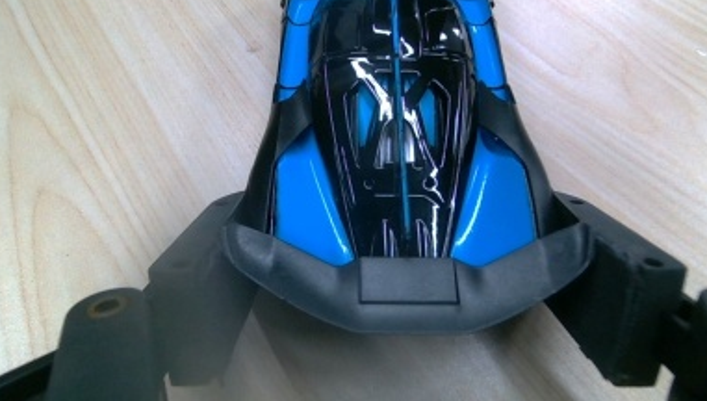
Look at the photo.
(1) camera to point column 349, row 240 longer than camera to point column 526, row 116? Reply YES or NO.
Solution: NO
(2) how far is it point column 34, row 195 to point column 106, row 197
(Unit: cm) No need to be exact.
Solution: 2
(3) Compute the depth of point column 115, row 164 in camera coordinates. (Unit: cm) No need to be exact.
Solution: 12
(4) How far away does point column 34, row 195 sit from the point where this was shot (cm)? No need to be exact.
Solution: 12
